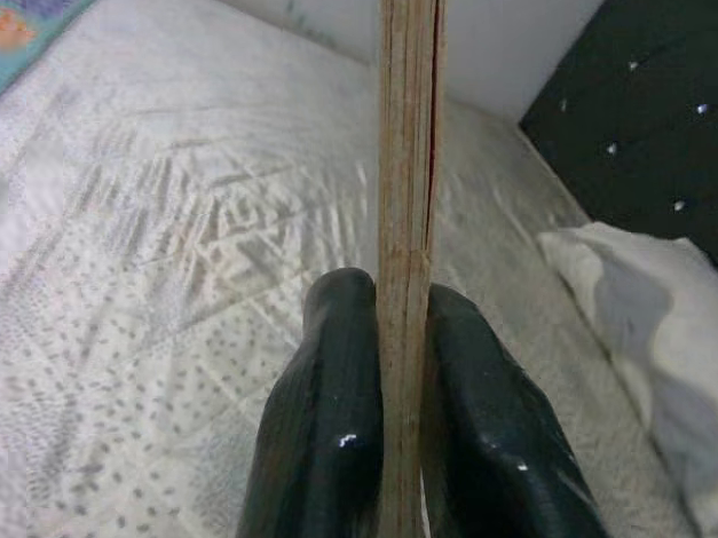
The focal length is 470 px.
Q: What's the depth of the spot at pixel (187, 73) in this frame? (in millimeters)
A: approx. 874 millimeters
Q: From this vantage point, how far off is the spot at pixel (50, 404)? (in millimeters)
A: approx. 382 millimeters
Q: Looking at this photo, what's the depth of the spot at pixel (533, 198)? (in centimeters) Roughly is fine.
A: approx. 120 centimeters
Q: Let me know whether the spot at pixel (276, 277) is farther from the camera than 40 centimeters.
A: yes
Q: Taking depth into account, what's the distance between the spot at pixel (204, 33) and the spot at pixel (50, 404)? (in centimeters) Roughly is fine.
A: approx. 92 centimeters
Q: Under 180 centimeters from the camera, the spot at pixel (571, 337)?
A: yes
